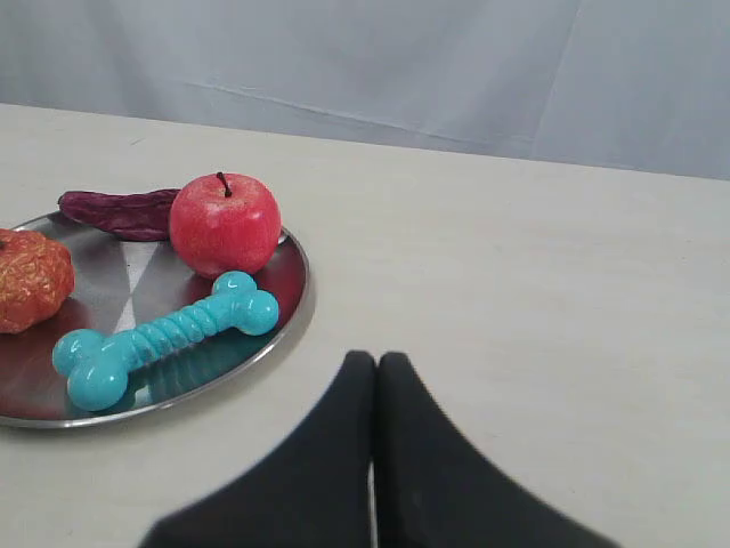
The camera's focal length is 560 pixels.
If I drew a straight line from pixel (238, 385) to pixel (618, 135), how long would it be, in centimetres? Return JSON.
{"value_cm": 89.9}
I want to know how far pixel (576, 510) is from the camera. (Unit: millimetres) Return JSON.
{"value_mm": 302}
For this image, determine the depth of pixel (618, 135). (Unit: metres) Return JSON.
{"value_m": 1.021}
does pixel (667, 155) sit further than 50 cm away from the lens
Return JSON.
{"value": true}
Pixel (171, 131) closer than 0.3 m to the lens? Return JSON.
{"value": false}
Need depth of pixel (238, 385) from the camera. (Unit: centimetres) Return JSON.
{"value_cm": 36.6}
